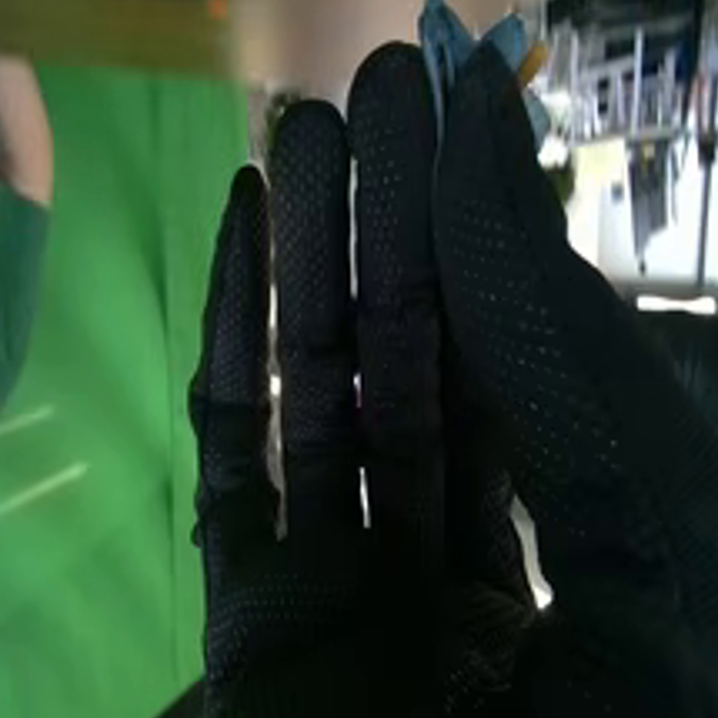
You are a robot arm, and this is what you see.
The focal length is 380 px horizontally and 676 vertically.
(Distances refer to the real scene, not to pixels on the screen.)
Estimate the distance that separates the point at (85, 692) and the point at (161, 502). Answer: About 0.383m.
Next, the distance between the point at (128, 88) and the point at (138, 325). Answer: About 0.394m.
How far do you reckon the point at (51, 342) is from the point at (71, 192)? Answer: About 0.240m.
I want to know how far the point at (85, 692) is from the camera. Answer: About 1.167m.
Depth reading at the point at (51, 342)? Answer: About 1.030m.
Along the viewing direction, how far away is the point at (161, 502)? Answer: About 1.256m.
